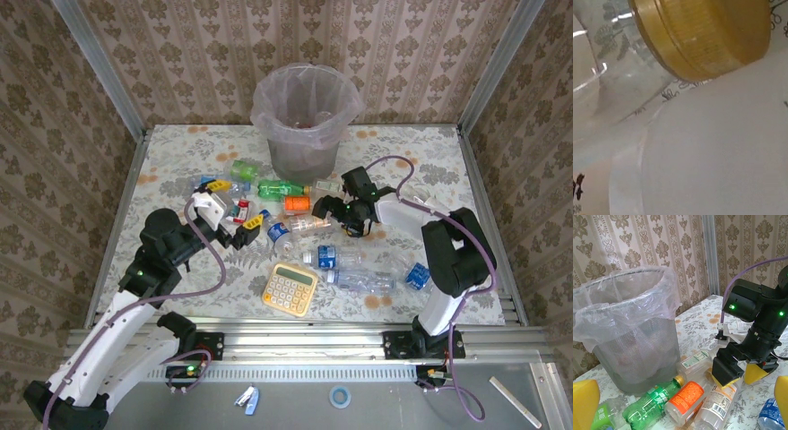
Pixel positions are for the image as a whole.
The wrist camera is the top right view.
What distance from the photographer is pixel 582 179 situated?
0.091 metres

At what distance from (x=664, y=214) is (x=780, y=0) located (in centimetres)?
6.9

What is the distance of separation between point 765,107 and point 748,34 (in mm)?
22

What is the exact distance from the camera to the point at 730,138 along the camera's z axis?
68 mm

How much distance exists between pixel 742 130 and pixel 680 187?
1.6 cm

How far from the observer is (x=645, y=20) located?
78mm

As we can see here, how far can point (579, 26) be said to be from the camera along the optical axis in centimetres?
10.0

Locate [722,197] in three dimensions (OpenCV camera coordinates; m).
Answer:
(0.008, 0.016, 0.067)

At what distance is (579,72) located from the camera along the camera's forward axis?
103 mm

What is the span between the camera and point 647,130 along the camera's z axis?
0.276ft

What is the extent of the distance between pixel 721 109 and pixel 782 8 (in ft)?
0.165

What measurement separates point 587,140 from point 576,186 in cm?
1.8

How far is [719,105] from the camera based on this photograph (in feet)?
0.241

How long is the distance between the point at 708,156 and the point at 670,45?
0.081 feet

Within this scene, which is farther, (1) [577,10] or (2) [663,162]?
(1) [577,10]

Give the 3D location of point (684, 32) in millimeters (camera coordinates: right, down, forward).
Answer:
(1, -15, 78)

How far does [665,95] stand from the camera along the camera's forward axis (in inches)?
5.33

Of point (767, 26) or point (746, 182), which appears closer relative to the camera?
point (746, 182)

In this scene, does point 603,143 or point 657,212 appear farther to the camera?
point 603,143

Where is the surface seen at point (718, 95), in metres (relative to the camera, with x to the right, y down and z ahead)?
(0.008, -0.002, 0.076)

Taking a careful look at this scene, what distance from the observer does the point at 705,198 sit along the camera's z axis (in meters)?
0.069
